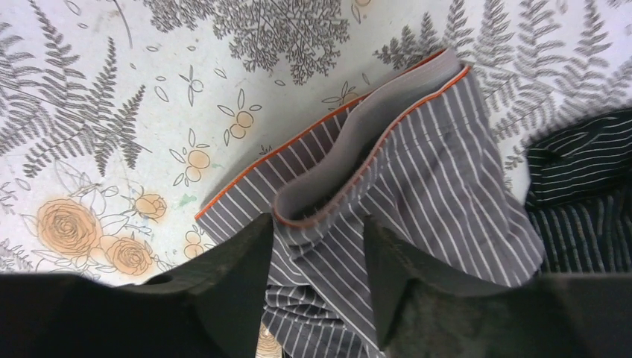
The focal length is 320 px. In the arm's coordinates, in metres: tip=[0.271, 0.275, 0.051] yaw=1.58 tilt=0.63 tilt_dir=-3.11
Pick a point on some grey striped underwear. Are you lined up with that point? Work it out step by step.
Grey striped underwear: pixel (393, 160)
Spot straight below the gripper: (317, 220)
Error right in the picture ≈ 0.038 m
Error up in the picture ≈ 0.025 m
Picture right, in the arm's axes = (cos(yaw), sin(yaw)) = (cos(1.58), sin(1.58)) = (-0.009, 1.000)
Picture up, in the arm's axes = (-sin(yaw), cos(yaw)) = (-1.000, -0.009)
Move = error right × picture right + error up × picture up = 0.038 × (-0.009, 1.000) + 0.025 × (-1.000, -0.009) = (-0.025, 0.038) m
Target = tip + move = (0.271, 0.275) + (-0.025, 0.038) = (0.246, 0.313) m
Length of the move = √((-0.025)² + 0.038²) = 0.045 m
Lined up (within 0.02 m)? 0.045 ≥ 0.02, so no
